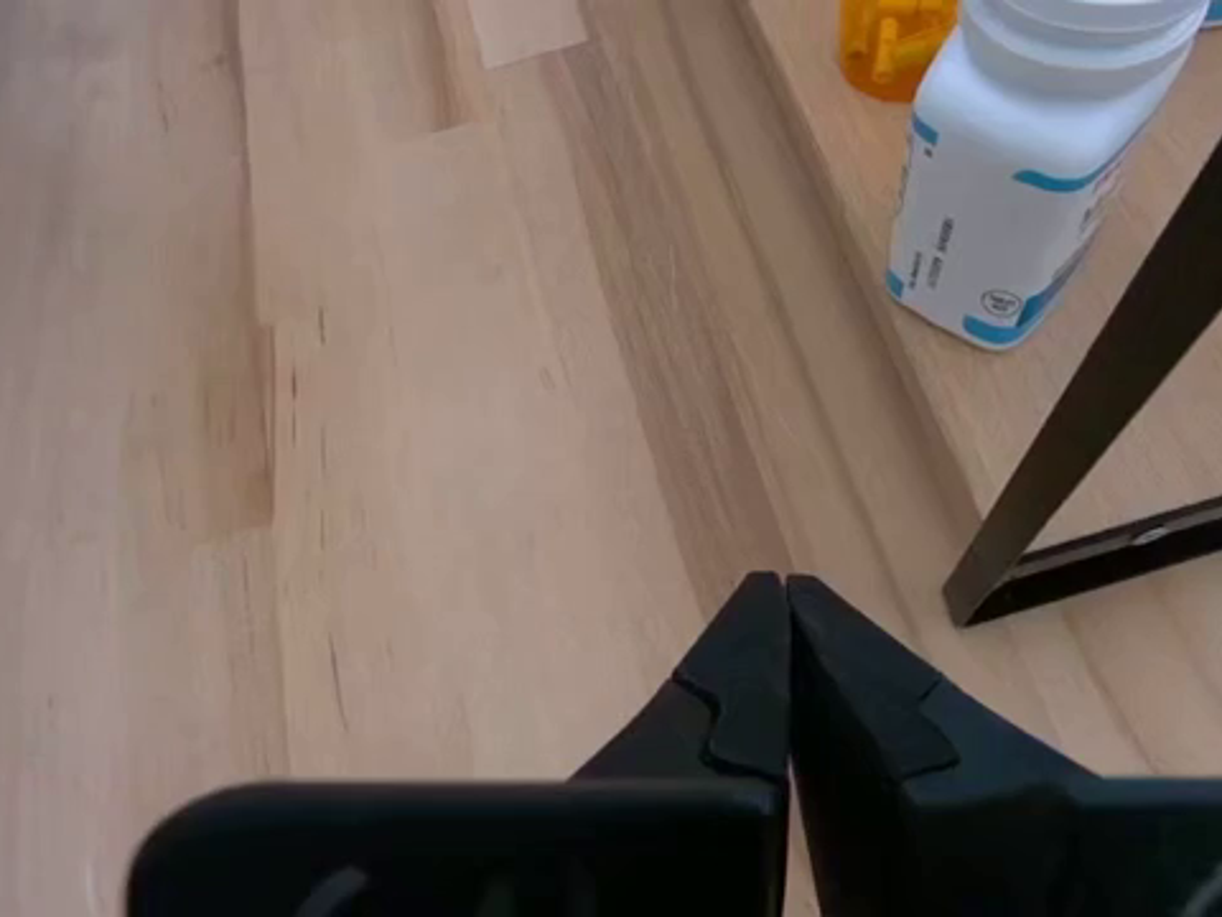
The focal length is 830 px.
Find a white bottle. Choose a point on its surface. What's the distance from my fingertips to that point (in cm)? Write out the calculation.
Where the fingertips would meet: at (793, 607), depth ≈ 10.9 cm
White bottle: at (1050, 80), depth ≈ 13.4 cm
Ahead = object depth − fingertip depth = 13.4 − 10.9 = 2.5 cm
Right of the fingertips ≈ 4.4 cm
Down from the fingertips ≈ -8.2 cm
Total distance = √(ahead² + right² + down²) = √(2.5² + 4.4² + (-8.2)²) = 9.6 cm
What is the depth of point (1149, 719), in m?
0.199
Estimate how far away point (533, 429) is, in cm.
24.6
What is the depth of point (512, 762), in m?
0.206
